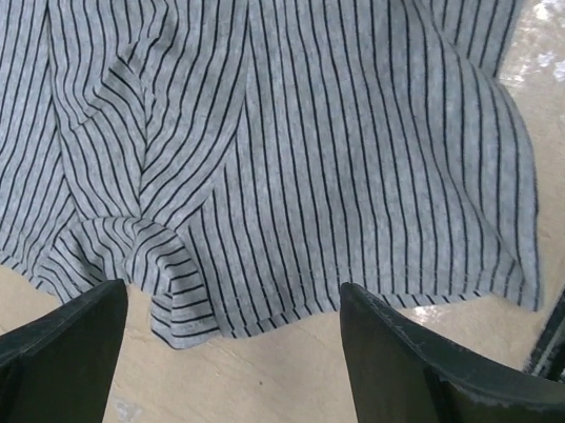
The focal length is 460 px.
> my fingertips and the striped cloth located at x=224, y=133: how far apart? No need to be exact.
I'd put it at 3 in.
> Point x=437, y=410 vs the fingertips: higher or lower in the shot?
In the shot, point x=437, y=410 appears lower than the fingertips.
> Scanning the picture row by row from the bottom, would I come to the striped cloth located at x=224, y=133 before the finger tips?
No.
